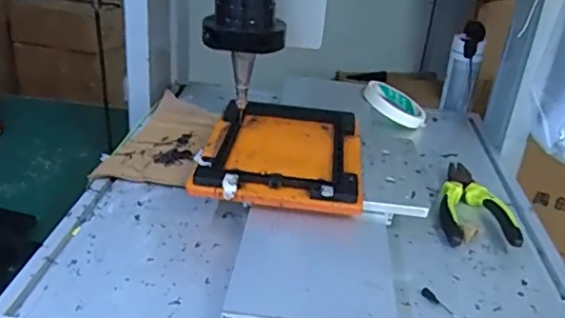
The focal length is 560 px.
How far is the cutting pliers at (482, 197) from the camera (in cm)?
57.5
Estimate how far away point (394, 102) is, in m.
0.774
